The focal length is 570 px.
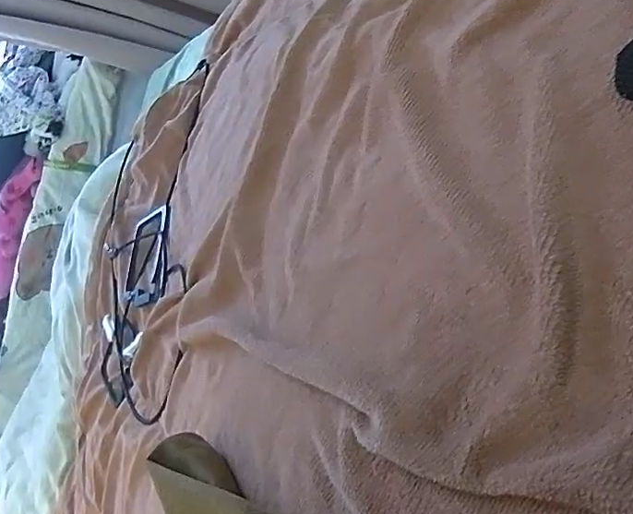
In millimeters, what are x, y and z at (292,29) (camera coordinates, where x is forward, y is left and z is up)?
(414, 21, 173)

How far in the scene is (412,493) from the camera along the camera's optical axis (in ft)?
0.531

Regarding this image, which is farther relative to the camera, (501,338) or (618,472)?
(501,338)

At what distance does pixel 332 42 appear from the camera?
1.033ft

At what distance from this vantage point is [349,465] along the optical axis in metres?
0.189

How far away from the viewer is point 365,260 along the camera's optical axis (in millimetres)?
226

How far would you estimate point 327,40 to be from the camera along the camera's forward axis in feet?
1.053

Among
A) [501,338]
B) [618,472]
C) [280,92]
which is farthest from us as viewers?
[280,92]

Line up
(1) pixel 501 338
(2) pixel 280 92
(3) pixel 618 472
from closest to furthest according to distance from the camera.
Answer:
(3) pixel 618 472, (1) pixel 501 338, (2) pixel 280 92

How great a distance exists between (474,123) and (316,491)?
0.145 metres

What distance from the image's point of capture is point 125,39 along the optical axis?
131.6cm

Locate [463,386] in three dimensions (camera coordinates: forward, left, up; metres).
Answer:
(0.159, -0.042, -0.036)

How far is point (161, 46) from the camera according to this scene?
134.0 cm

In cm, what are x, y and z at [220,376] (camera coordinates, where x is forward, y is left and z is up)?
(31.6, 5.4, -6.5)

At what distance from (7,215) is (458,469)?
1.563m

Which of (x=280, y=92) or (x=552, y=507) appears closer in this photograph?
(x=552, y=507)

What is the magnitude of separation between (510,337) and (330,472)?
0.289ft

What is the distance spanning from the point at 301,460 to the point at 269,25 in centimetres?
37.9

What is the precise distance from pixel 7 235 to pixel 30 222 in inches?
5.16

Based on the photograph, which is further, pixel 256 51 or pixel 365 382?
pixel 256 51

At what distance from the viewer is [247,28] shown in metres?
0.536

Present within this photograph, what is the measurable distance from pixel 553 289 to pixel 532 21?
105 millimetres

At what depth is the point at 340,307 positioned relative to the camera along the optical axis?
9.08 inches
